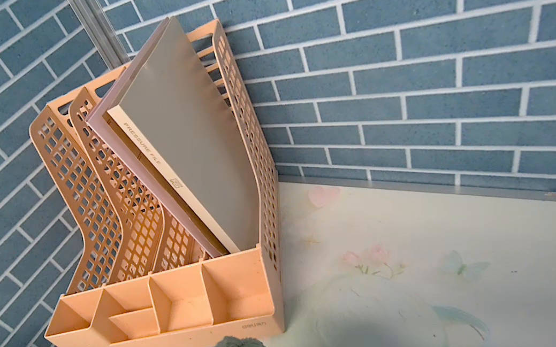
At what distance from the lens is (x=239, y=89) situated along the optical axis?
0.557m

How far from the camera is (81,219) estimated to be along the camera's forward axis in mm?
574

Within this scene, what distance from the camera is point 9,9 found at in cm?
53.1

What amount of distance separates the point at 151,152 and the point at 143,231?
29.9 centimetres

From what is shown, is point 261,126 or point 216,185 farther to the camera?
point 261,126

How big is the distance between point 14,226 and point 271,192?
43.8 centimetres

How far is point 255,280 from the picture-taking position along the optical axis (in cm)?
46.9

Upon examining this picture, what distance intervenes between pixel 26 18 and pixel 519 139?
72.1cm

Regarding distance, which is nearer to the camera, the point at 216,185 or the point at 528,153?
the point at 216,185

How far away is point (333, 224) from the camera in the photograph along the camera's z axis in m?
0.568

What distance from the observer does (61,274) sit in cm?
61.2

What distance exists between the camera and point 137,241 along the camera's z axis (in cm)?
58.8

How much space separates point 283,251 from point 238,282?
4.34 inches

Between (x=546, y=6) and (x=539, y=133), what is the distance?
5.52 inches

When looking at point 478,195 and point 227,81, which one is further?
point 478,195

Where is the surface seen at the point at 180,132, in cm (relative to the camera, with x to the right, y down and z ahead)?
(-11.6, -4.4, 41.6)

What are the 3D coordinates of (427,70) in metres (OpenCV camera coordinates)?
(0.173, -0.111, 0.493)

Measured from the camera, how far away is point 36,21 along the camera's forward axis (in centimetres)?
56.6

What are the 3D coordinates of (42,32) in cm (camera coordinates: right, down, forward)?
(-39.5, -22.0, 57.4)

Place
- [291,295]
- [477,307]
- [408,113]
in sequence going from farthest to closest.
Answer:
[408,113], [291,295], [477,307]

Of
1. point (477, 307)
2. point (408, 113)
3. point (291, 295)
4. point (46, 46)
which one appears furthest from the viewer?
point (46, 46)

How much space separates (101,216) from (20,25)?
1.043ft

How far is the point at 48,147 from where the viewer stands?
0.560m
